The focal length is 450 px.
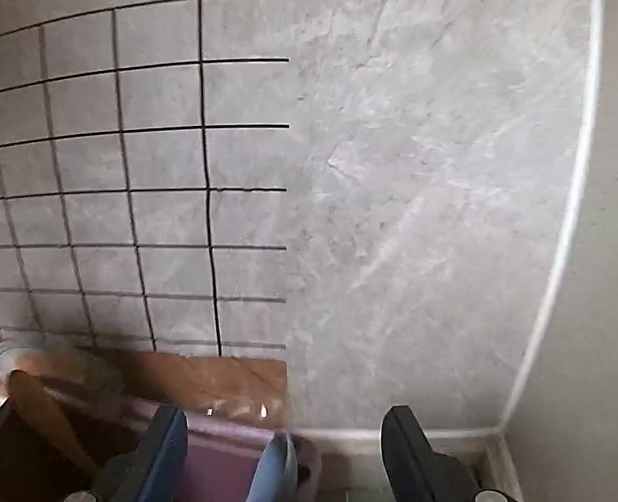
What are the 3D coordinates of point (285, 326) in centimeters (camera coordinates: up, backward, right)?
(-4.1, -24.2, -1.3)

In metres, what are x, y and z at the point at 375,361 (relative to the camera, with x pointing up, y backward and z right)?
(-0.063, -0.251, 0.039)

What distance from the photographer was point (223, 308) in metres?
0.238

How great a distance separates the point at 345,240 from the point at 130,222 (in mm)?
109

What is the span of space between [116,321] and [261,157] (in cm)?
12.9

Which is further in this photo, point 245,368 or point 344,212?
point 245,368

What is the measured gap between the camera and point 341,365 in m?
0.253

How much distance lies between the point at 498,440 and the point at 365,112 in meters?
0.227

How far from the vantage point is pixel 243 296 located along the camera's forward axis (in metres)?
0.235

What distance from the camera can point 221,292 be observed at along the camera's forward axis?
234 millimetres

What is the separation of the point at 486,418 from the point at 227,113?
0.797 ft

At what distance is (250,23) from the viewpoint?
0.176m

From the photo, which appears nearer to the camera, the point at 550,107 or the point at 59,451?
the point at 550,107

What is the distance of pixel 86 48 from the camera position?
178mm

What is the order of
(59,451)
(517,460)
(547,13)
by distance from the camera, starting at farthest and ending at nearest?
1. (517,460)
2. (59,451)
3. (547,13)

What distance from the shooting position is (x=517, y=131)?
19.1 centimetres

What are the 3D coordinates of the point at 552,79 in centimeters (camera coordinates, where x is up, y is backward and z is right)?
(8.3, -17.9, 11.4)

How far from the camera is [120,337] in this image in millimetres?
250

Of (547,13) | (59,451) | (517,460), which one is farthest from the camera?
(517,460)

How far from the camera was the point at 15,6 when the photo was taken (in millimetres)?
165

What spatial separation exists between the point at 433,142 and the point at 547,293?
109 millimetres

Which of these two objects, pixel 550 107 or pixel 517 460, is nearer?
pixel 550 107

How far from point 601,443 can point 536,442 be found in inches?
2.68
